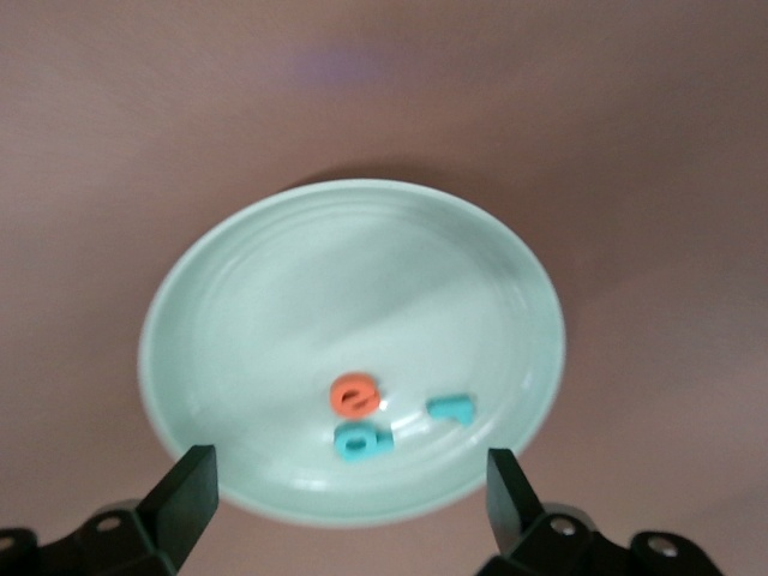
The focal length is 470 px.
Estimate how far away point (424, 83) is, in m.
0.190
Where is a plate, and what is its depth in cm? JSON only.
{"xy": [241, 300], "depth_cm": 22.1}
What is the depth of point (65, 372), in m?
0.236
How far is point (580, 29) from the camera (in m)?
0.186
